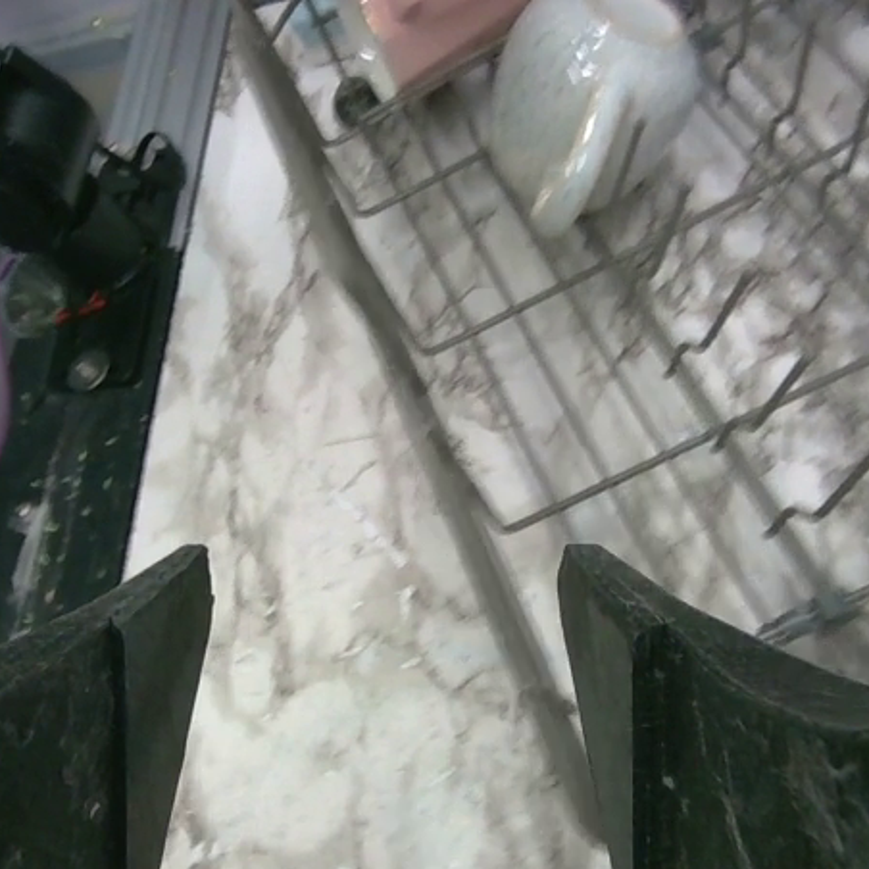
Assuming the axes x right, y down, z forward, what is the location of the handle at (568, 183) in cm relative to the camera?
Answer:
(6.7, -12.7, 34.1)
